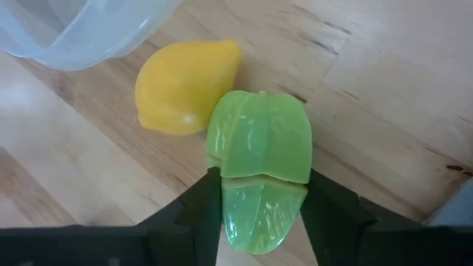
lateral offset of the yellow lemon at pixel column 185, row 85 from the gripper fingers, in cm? 3.3 cm to the left, roughly.
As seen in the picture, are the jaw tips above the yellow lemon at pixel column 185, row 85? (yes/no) No.
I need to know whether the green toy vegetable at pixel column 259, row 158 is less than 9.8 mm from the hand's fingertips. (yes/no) No.
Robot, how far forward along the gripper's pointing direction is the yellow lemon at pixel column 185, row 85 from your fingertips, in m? 0.007 m ahead.
